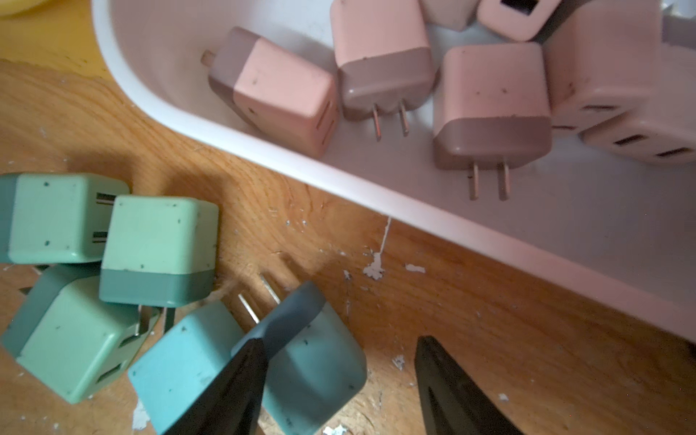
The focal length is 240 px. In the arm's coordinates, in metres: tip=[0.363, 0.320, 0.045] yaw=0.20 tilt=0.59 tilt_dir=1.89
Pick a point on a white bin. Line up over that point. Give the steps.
White bin: at (593, 225)
Spot straight below the gripper: (341, 351)
Gap right in the picture ≈ 0.121 m
Gap up in the picture ≈ 0.049 m
Picture right, in the arm's axes = (cos(yaw), sin(yaw)) = (cos(0.20), sin(0.20)) = (0.980, 0.199)
Picture up, in the arm's axes = (-sin(yaw), cos(yaw)) = (-0.199, 0.980)
Move = gap right · picture right + gap up · picture up = 0.121 · (0.980, 0.199) + 0.049 · (-0.199, 0.980) = (0.109, 0.072) m
Target = tip + move = (0.363, 0.320) + (0.109, 0.072) = (0.472, 0.392) m
Length of the move = √(0.109² + 0.072²) = 0.131 m
Lined up already (within 0.02 m)? 0.131 ≥ 0.02, so no
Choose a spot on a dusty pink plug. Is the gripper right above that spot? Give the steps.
Dusty pink plug: at (276, 89)
Spot straight below the gripper: (341, 351)
Gap right in the picture ≈ -0.024 m
Gap up in the picture ≈ 0.092 m
Picture right, in the arm's axes = (cos(yaw), sin(yaw)) = (cos(0.20), sin(0.20)) = (0.980, 0.199)
Picture up, in the arm's axes = (-sin(yaw), cos(yaw)) = (-0.199, 0.980)
Move = gap right · picture right + gap up · picture up = -0.024 · (0.980, 0.199) + 0.092 · (-0.199, 0.980) = (-0.042, 0.085) m
Target = tip + move = (0.363, 0.320) + (-0.042, 0.085) = (0.321, 0.405) m
Length of the move = √((-0.042)² + 0.085²) = 0.095 m
Lined up (within 0.02 m)? 0.095 ≥ 0.02, so no
